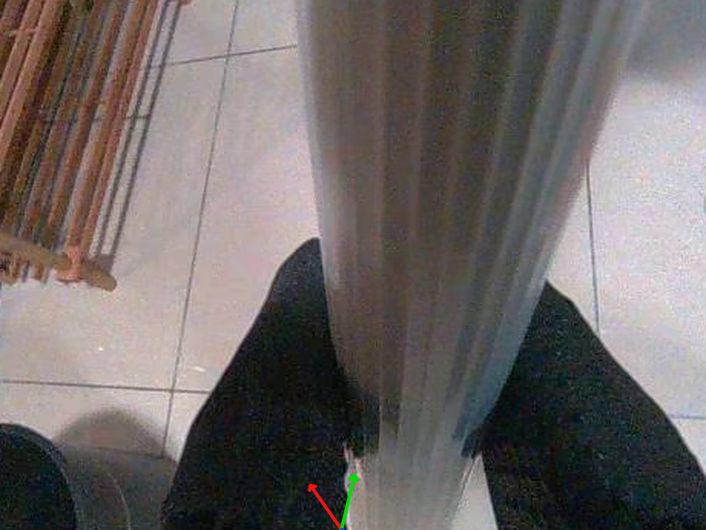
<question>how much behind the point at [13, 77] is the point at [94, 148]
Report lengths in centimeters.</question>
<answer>12.7 centimeters</answer>
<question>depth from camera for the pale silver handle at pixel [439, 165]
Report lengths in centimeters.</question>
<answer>6.0 centimeters</answer>
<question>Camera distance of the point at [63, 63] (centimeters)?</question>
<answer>106.7 centimeters</answer>
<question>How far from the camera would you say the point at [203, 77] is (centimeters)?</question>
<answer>101.5 centimeters</answer>
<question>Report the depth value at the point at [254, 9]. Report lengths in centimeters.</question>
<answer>102.0 centimeters</answer>
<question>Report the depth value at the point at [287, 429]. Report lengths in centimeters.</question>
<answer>6.1 centimeters</answer>
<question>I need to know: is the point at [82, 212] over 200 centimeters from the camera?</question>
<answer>No</answer>
